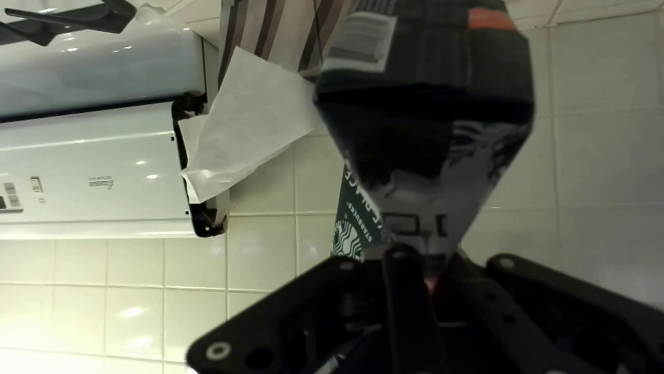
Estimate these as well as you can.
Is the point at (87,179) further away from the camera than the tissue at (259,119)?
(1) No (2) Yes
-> (2)
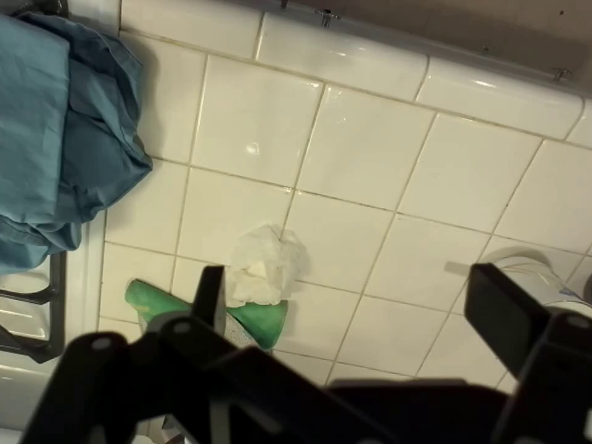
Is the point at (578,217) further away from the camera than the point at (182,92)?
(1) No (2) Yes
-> (2)
